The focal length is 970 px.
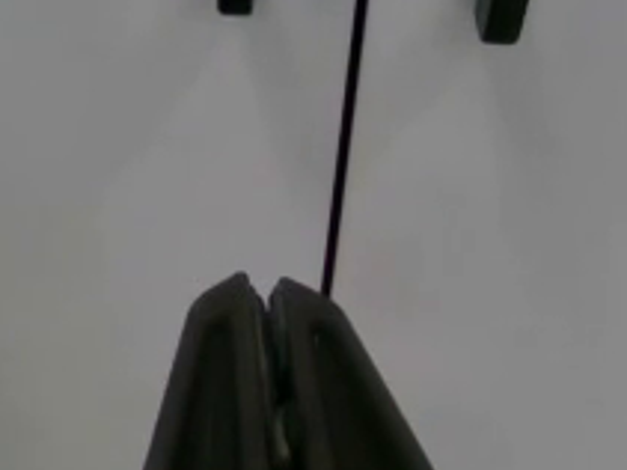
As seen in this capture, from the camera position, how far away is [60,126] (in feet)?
1.077

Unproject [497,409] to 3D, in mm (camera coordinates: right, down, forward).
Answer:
(78, 75, 419)

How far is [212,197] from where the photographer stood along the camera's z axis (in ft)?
1.144

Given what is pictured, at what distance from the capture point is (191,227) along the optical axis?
35.9cm

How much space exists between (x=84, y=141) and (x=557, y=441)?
0.244m

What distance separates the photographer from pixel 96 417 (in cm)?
43.9

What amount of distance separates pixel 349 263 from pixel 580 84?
0.102 metres

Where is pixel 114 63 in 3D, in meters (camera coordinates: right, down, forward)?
(-0.064, -0.054, 0.312)

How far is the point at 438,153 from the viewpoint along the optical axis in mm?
330

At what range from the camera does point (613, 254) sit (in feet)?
1.179

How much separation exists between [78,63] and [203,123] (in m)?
0.045

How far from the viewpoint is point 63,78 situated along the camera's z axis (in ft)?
1.036

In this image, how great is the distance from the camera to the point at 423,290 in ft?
1.223

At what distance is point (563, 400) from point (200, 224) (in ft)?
0.566

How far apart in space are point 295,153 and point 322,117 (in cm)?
1.7

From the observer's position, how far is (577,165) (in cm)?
33.4

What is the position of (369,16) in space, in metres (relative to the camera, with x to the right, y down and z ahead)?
(0.016, -0.064, 0.297)

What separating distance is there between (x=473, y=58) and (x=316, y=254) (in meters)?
0.098
